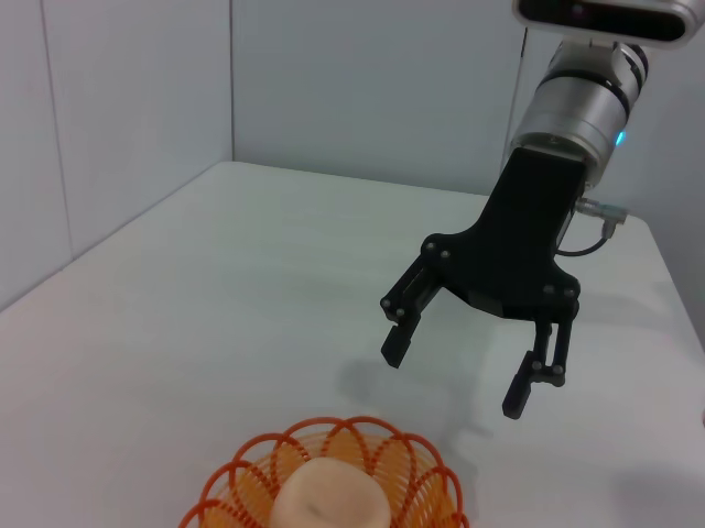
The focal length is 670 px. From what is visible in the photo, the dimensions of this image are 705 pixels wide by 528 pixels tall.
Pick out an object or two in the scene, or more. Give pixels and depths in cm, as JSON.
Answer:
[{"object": "basket", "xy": [237, 473], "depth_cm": 35.9}]

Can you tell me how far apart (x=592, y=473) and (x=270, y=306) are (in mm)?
295

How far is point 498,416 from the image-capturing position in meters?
0.488

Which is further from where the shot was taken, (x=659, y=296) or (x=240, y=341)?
(x=659, y=296)

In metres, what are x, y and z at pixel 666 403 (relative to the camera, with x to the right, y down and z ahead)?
(0.247, 0.105, 0.520)

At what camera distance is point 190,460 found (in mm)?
425

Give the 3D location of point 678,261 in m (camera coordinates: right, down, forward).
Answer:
(0.431, -0.007, 0.877)

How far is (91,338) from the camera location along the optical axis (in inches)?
21.07

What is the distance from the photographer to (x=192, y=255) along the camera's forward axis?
675 millimetres

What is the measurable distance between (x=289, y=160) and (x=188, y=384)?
1.632 ft

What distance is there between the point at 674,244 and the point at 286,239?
506 mm

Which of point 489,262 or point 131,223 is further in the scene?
point 131,223

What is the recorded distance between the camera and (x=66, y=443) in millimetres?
429

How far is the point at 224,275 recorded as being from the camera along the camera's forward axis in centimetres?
64.6

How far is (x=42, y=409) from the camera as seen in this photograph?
45.6cm

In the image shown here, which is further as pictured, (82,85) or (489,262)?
(82,85)

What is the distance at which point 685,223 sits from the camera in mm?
855

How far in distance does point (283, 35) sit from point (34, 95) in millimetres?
392
